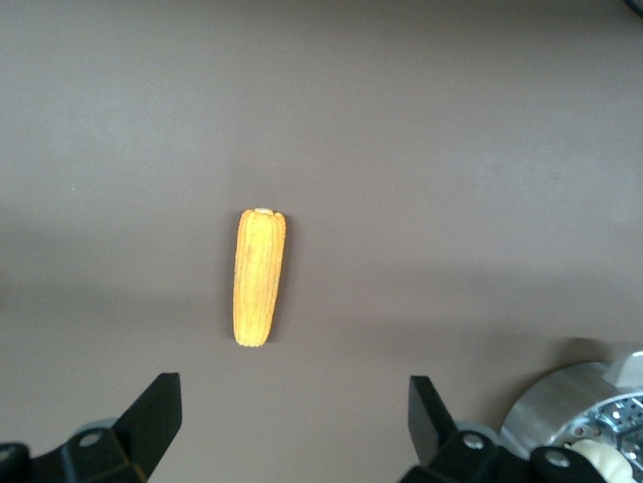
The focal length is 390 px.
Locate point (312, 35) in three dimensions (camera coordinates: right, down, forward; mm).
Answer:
(-12, -227, 424)

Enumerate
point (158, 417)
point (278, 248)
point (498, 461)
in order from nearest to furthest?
point (498, 461) → point (158, 417) → point (278, 248)

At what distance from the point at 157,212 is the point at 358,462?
39.6 cm

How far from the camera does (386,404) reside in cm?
48.4

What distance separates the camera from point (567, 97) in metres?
0.438

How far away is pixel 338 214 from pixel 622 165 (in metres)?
0.338

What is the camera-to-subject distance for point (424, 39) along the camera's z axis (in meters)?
0.427

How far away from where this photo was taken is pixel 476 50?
1.409 feet

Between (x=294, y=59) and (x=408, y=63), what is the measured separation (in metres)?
0.126

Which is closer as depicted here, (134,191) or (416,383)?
(416,383)

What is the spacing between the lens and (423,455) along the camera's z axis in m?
0.127

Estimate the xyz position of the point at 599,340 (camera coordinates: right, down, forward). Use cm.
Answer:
(34.2, 12.1, 47.9)

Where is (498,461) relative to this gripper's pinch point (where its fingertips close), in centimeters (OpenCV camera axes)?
(5.6, -0.3, -6.4)

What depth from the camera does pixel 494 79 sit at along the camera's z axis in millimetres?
434

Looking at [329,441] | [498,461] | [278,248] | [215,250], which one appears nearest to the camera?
[498,461]

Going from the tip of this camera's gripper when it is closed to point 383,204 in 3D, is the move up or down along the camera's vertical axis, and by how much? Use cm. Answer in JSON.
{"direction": "up", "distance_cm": 10.4}

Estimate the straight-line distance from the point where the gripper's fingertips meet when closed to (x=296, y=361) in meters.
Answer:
0.322

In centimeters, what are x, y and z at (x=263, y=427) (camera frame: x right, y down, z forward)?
(-7.6, 23.0, 48.4)

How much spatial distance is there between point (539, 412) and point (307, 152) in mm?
398

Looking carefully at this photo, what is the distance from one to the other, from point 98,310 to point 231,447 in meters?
0.235

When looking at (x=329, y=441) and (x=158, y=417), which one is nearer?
(x=158, y=417)

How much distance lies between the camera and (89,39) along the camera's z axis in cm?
42.0

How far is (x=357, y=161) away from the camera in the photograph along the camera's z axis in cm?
44.4

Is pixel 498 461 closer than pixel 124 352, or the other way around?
pixel 498 461

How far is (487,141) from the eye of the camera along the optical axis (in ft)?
1.454

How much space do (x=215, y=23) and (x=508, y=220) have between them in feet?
1.310

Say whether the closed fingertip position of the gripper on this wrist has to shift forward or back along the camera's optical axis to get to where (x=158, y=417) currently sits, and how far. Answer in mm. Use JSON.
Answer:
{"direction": "back", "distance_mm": 35}
